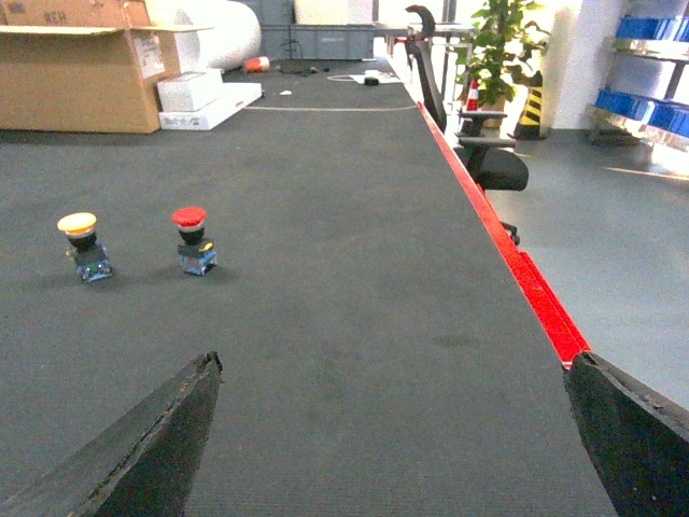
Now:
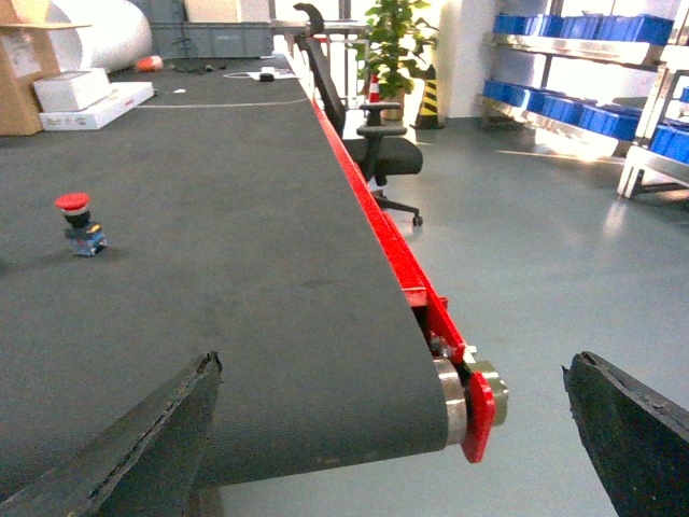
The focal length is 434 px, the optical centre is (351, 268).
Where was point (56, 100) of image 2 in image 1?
[175, 100]
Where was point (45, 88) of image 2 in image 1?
[167, 89]
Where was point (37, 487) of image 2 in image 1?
on the gripper
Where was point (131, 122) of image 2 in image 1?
[241, 123]
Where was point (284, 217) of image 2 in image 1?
[404, 245]
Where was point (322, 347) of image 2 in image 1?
[469, 436]
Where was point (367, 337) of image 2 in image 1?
[526, 430]
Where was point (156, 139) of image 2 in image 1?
[264, 143]
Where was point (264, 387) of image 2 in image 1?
[401, 487]
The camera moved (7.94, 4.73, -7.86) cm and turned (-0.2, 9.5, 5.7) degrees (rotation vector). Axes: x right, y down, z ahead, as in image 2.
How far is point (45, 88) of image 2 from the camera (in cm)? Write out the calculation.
Match in image 1: (167, 89)
Lens distortion: small
Without the rotation = (167, 89) rotated by (0.2, -9.5, -5.7) degrees = (55, 95)
Disparity in x = 55 - 45 = 10 px
Pixels from centre = 55 - 351 = -296 px
Depth = (focal length · move right - pixels from centre · move ahead) / disparity = (434 · 7.94 - (-296) · (-7.86)) / 10 = (3445.96 - 2326.56) / 10 = 1119.4 / 10 = 111.9 cm
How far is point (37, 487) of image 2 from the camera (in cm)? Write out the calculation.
Match in image 1: it moves with the camera, so can't triangulate
Estimated depth ≈ 6.2 cm
